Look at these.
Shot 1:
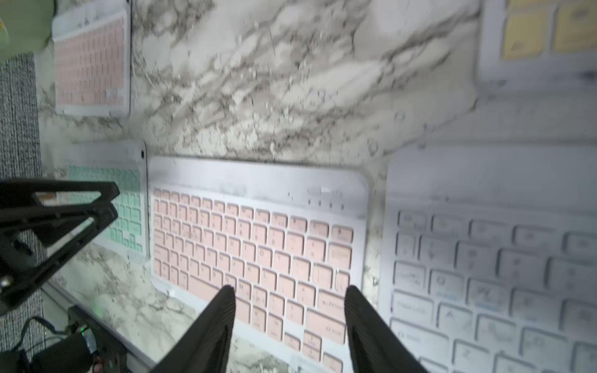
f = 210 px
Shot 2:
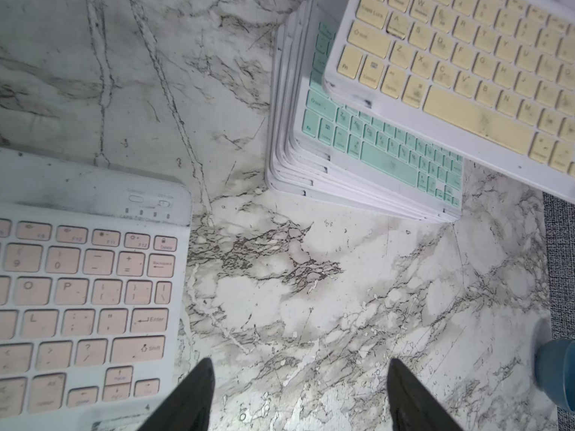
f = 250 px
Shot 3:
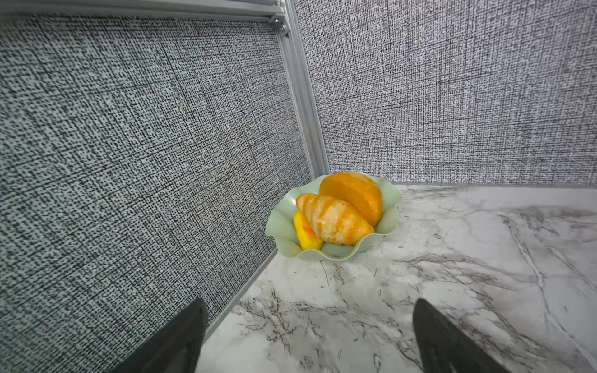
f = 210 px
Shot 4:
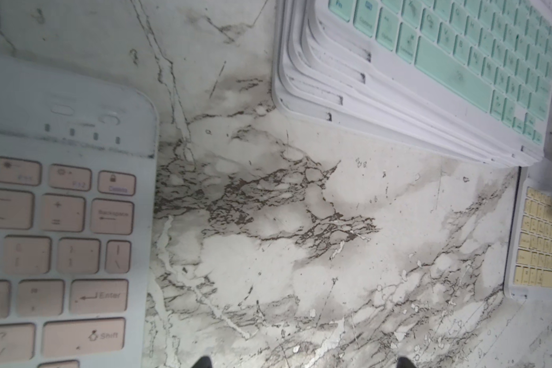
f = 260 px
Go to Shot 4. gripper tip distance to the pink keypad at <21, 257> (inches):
5
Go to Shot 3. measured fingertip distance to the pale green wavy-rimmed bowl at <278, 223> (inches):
10
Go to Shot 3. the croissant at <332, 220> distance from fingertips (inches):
8
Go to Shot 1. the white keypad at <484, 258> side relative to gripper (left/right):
right
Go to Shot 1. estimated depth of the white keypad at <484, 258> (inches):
4
